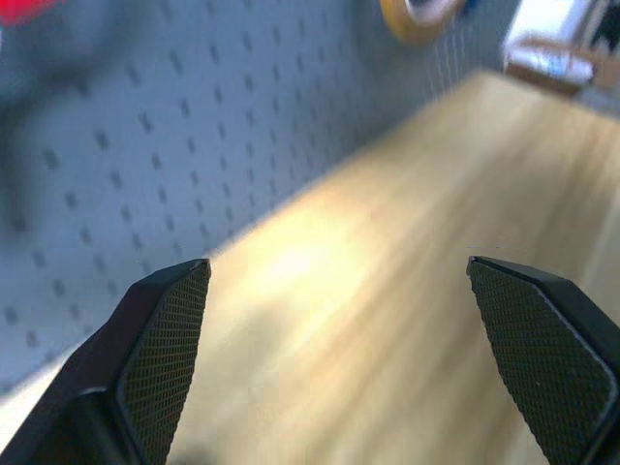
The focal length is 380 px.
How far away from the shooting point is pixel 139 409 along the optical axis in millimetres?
63

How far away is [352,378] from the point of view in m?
0.247

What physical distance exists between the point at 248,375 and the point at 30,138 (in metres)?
0.174

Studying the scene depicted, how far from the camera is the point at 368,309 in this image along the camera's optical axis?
28.3 cm

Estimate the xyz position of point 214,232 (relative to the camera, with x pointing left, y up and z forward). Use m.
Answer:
(0.073, 0.001, 0.295)

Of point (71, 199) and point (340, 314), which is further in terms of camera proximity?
point (340, 314)

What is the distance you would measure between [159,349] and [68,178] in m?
0.153

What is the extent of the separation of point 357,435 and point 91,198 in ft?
0.655

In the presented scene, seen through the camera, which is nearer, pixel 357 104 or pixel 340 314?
pixel 340 314

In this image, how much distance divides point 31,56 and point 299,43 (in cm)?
16.4

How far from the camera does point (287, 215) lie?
339 millimetres

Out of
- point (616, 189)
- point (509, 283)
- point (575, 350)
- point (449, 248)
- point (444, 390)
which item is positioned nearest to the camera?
point (575, 350)

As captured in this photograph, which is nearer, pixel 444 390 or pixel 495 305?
pixel 495 305

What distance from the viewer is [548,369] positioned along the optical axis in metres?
0.073

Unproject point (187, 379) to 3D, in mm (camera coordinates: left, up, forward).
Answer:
(27, -33, 86)

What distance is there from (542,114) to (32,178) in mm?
581

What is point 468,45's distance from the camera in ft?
1.637

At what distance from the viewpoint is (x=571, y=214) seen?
14.99 inches

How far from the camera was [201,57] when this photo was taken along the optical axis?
0.683 ft

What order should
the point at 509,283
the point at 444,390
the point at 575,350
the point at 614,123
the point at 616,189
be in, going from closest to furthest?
the point at 575,350 < the point at 509,283 < the point at 444,390 < the point at 616,189 < the point at 614,123

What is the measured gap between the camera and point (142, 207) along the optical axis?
0.753 ft

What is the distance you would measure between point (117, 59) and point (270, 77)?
10.7 centimetres

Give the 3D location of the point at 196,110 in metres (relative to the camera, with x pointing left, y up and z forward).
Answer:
(0.066, 0.073, 0.223)
